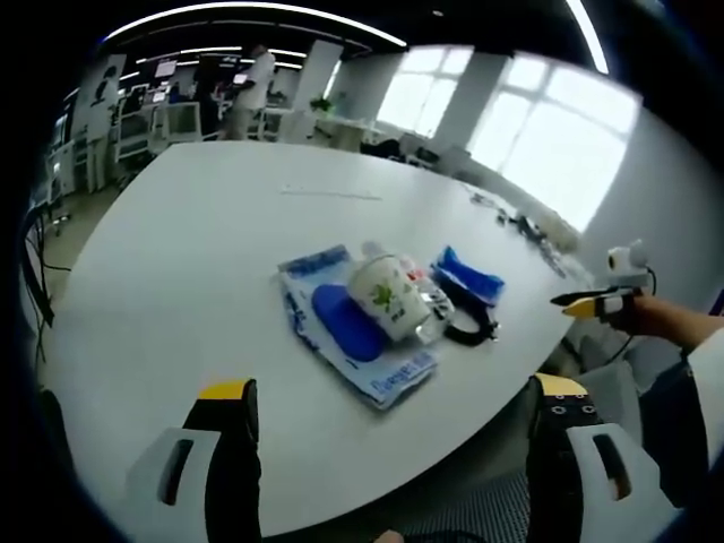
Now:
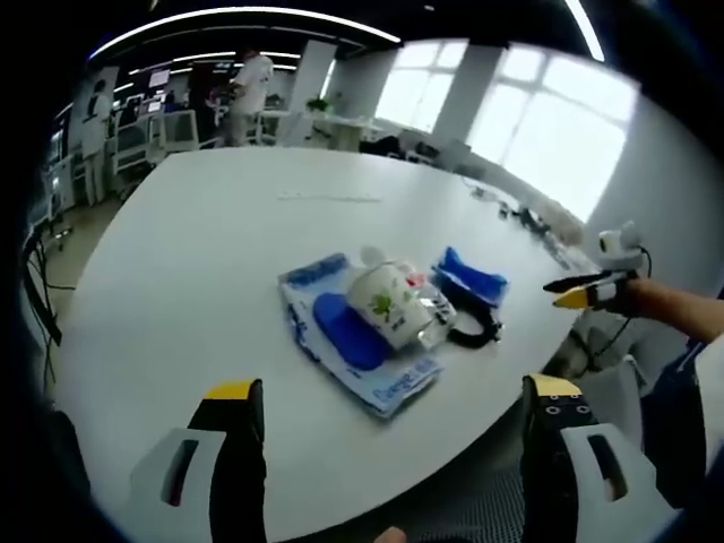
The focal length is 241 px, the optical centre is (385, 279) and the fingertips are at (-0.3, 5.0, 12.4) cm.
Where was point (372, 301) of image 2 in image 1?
[373, 291]
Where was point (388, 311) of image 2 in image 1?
[389, 302]
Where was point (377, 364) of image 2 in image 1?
[375, 356]
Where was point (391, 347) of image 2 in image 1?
[390, 339]
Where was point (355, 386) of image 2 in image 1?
[353, 376]
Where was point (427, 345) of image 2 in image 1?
[424, 340]
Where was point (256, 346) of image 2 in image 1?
[253, 334]
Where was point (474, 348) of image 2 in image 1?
[471, 346]
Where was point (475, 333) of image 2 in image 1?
[472, 330]
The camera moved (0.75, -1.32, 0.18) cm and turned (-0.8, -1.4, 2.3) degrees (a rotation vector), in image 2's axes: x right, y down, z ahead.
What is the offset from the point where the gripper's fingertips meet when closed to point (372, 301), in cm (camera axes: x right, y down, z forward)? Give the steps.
In image 1: (373, 291)
Lens distortion: small
Corrected for the turn = (373, 291) rotated by (0.8, 1.4, -2.3) degrees = (379, 288)
Disparity in y = 288 − 301 = -13 px
Pixels from centre = 288 − 279 = 9 px
Depth = (focal length × move down − pixels from centre × move ahead) ÷ disparity = (241 × (-1.32) − 9 × 0.18) ÷ (-13) = (-318.12 − 1.62) ÷ (-13) = -319.74 ÷ (-13) = 24.6 cm
Right of the camera = (x − centre x) × depth ÷ focal length = (372 − 385) × 24.6 ÷ 241 = -1.3 cm
Down from the camera = (y − centre y) × depth ÷ focal length = (301 − 279) × 24.6 ÷ 241 = 2.2 cm
Offset = (right, down, depth) − fingertips = (-1.3, 2.2, 24.6) − (-0.3, 5.0, 12.4) = (-1.0, -2.8, 12.2) cm
If I closed now, would that point be between the fingertips? no
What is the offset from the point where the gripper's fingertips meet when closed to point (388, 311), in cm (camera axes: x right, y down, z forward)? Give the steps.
In image 1: (389, 302)
Lens distortion: small
Corrected for the turn = (389, 302) rotated by (0.8, 1.4, -2.3) degrees = (396, 298)
Disparity in y = 298 − 311 = -13 px
Pixels from centre = 298 − 279 = 19 px
Depth = (focal length × move down − pixels from centre × move ahead) ÷ disparity = (241 × (-1.32) − 19 × 0.18) ÷ (-13) = (-318.12 − 3.42) ÷ (-13) = -321.54 ÷ (-13) = 24.7 cm
Right of the camera = (x − centre x) × depth ÷ focal length = (388 − 385) × 24.7 ÷ 241 = 0.3 cm
Down from the camera = (y − centre y) × depth ÷ focal length = (311 − 279) × 24.7 ÷ 241 = 3.3 cm
Offset = (right, down, depth) − fingertips = (0.3, 3.3, 24.7) − (-0.3, 5.0, 12.4) = (0.6, -1.7, 12.3) cm
If I closed now, would that point be between the fingertips? no
